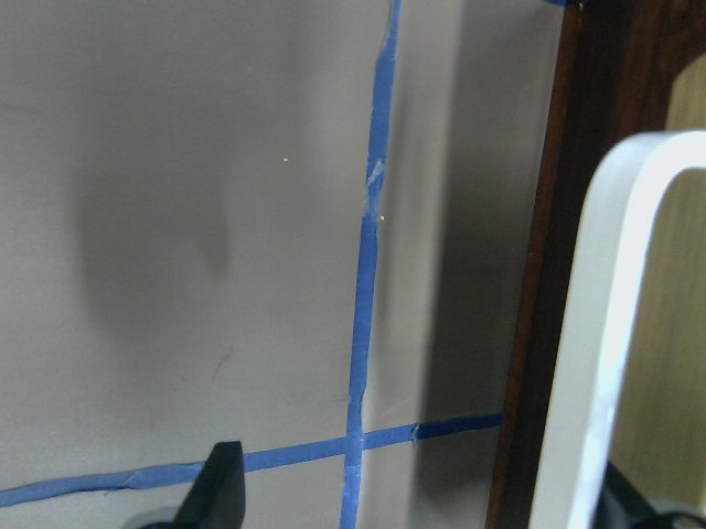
Input: Could you estimate how far the spot at pixel (21, 44) is from the camera in cm?
Output: 18.3 centimetres
Input: I'd like to know which is nearer the camera: the spot at pixel (322, 274) or the spot at pixel (145, 169).
Output: The spot at pixel (145, 169)
Input: How far is the spot at pixel (573, 74) from me, looking through this camera in cm?
Output: 27.6 centimetres
